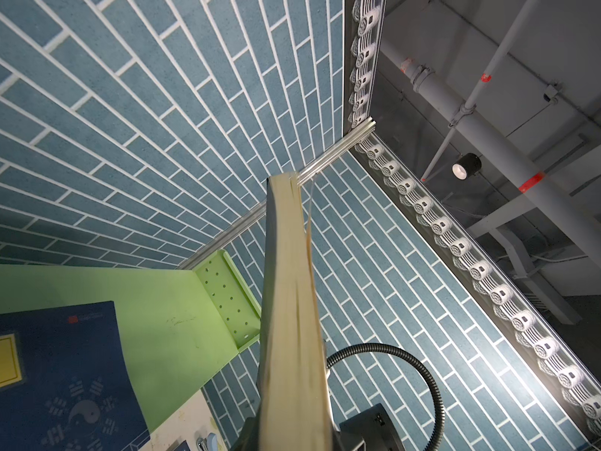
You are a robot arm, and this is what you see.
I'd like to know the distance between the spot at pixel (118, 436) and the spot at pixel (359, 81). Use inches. 32.9 inches
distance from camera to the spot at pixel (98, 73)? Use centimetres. 37.0 centimetres
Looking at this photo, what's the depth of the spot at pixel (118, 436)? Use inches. 7.5 inches
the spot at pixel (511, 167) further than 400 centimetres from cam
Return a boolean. False
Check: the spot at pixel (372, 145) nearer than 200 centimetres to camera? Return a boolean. True
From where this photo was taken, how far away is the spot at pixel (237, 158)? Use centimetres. 66.9 centimetres
